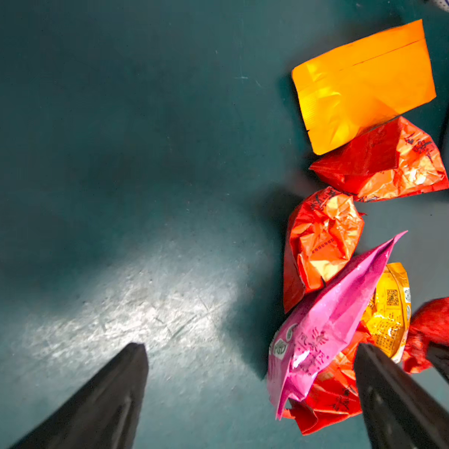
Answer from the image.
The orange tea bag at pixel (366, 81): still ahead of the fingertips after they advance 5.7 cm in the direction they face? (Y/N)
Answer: Y
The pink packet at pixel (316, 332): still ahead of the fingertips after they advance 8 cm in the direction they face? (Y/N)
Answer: N
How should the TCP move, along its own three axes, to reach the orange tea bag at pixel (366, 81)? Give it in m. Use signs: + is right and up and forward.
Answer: 0.076, 0.089, 0.128
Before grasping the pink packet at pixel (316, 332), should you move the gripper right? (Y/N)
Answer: Y
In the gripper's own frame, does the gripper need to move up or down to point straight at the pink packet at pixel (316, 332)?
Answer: down
